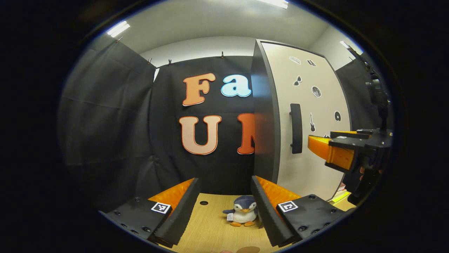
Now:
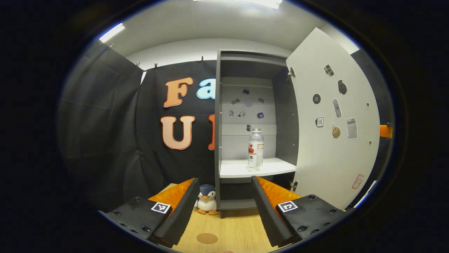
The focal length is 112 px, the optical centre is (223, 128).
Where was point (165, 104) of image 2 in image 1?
[184, 103]
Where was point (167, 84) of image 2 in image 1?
[185, 81]
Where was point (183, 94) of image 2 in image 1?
[205, 91]
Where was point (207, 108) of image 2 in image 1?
[235, 107]
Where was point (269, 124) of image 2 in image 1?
hidden
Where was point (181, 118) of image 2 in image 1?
[205, 119]
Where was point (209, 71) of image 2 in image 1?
[232, 67]
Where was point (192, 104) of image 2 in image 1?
[217, 102]
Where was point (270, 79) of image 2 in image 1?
hidden
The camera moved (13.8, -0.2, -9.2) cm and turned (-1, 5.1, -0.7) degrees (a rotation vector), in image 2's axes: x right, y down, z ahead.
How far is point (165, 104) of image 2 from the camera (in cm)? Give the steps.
Match in image 1: (184, 103)
Lens distortion: too large to triangulate
Depth ≈ 85.4 cm
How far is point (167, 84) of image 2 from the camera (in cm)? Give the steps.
Match in image 1: (185, 81)
Lens distortion: too large to triangulate
Depth ≈ 87.9 cm
